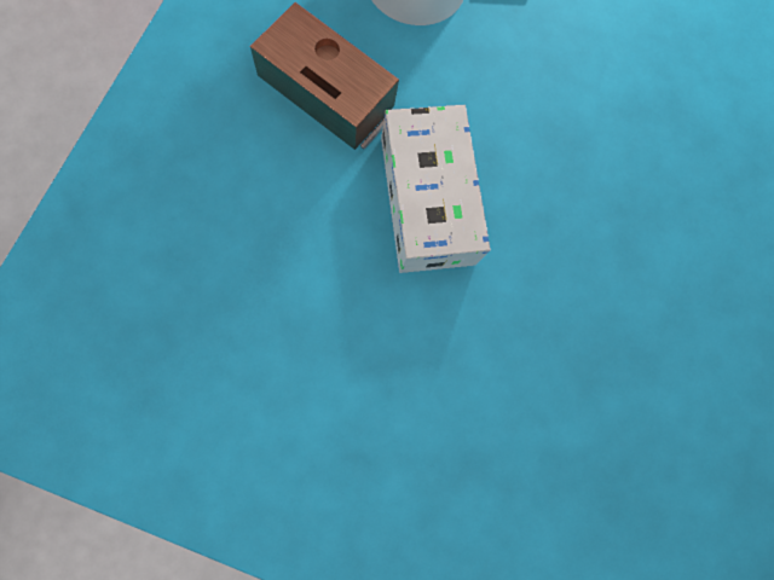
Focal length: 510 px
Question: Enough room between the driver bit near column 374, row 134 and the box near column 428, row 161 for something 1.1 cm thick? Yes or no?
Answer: No.

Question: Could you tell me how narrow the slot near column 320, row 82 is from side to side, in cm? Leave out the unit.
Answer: 1.0

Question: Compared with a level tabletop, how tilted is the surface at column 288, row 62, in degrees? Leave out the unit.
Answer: 0

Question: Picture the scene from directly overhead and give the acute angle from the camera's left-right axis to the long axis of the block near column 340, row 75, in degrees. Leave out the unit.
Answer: 38

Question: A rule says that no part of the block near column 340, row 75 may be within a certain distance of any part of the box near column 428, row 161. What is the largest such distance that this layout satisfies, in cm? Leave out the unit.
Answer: 1.3

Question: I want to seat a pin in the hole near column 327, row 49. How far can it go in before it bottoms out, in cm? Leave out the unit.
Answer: 1.1

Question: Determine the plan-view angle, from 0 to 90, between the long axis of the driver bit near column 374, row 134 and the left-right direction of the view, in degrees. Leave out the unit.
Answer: 52

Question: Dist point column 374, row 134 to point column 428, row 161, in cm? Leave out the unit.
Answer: 9.1

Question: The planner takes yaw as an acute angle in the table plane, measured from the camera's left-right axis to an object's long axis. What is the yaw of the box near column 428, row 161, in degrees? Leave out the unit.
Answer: 83

